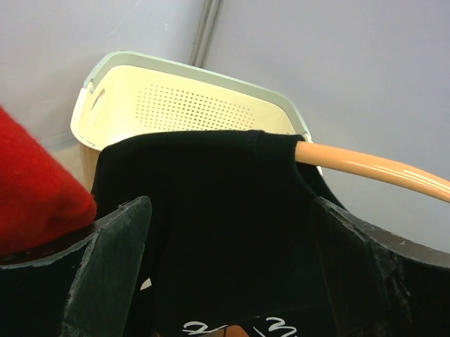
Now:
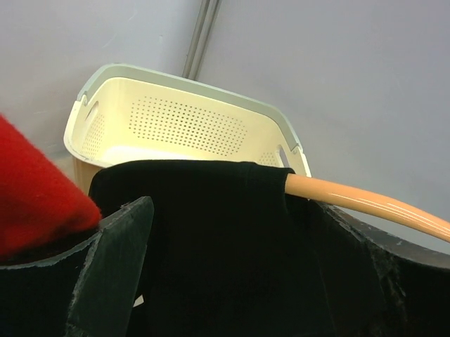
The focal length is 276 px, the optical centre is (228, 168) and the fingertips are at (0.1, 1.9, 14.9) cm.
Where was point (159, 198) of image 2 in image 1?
[164, 176]
